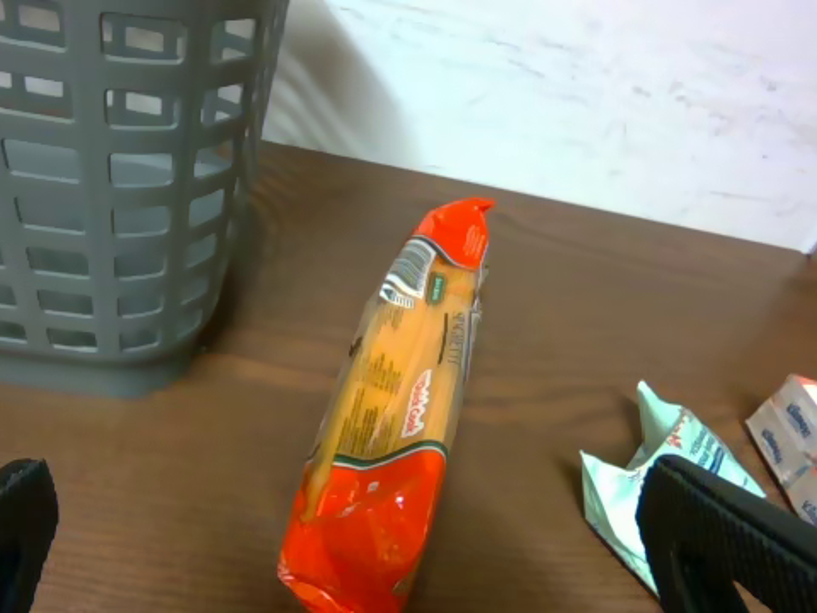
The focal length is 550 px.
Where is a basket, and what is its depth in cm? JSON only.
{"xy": [34, 126], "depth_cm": 17.7}
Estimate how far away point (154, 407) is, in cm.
29.1
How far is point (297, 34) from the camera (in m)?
0.53
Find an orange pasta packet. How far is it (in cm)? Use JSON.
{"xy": [375, 469], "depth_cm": 22.7}
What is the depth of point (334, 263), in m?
0.43
